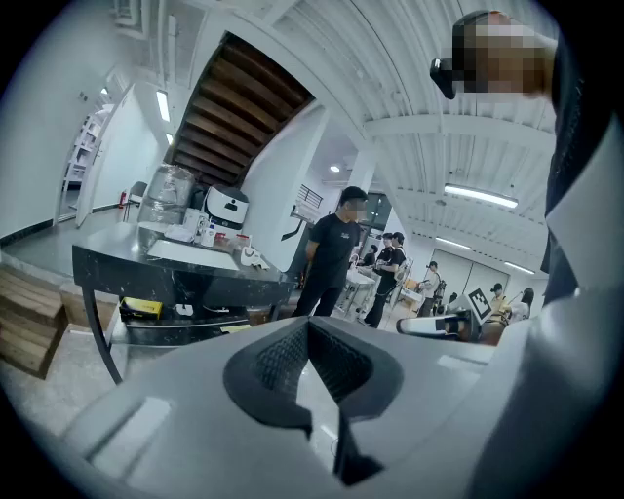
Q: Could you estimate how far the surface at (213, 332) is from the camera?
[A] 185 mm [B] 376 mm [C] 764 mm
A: C
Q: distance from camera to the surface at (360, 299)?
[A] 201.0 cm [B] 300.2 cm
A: B
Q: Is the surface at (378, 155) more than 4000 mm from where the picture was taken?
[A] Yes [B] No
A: B
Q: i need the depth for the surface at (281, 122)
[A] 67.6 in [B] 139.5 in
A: A
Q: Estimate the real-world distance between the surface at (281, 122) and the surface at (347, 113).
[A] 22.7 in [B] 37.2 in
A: B
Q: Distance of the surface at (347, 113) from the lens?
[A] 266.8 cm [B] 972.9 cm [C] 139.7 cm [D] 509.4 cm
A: C
